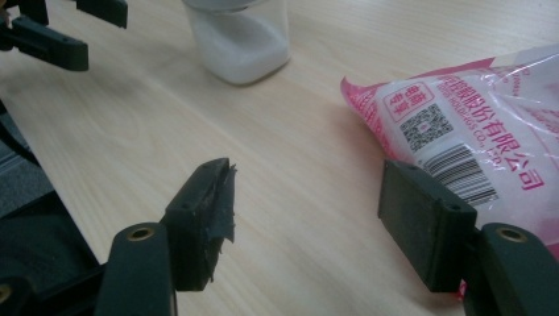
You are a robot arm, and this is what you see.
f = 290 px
depth at the point at x=170, y=65: 12 inches.
depth of the point at x=46, y=73: 12 inches.
the pink bag at x=475, y=138 depth: 5 inches.
the point at x=123, y=199 observed depth: 8 inches.
the point at x=66, y=290 → the pink bag at x=475, y=138 length: 6 inches.
